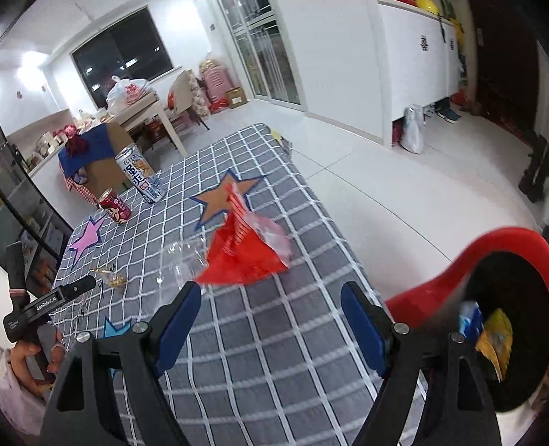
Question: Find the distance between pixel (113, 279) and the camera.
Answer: From the lens, pixel (113, 279) is about 32.4 centimetres away.

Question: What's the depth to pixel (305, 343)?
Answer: From where the picture was taken, pixel (305, 343) is about 19.1 centimetres away.

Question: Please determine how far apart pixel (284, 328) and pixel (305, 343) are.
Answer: Measured point to point, pixel (284, 328) and pixel (305, 343) are 2.8 centimetres apart.

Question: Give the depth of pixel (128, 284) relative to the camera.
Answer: The distance between the lens and pixel (128, 284) is 30.7 centimetres.

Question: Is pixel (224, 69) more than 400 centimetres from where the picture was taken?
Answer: Nope

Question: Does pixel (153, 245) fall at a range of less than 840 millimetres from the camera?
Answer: Yep

